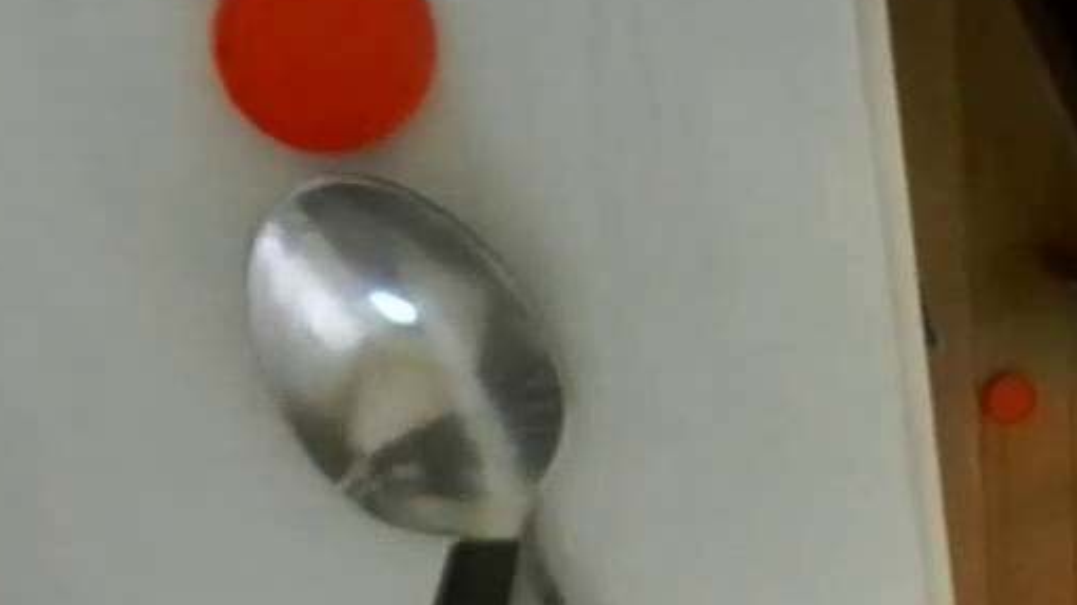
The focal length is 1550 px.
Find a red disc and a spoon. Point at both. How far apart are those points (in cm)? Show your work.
Red disc: pixel (321, 13), depth ~ 22.9 cm
Spoon: pixel (397, 329), depth ~ 22.0 cm
Difference across the image ~ 4.9 cm
Depth difference = 22.9 - 22.0 = 0.9 cm
Distance = sqrt(difference across the image**2 + depth difference**2) = sqrt(4.9**2 + 0.9**2) = 5.0 cm
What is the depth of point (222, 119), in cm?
23.1
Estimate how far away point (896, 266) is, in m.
0.255
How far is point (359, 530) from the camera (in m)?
0.247
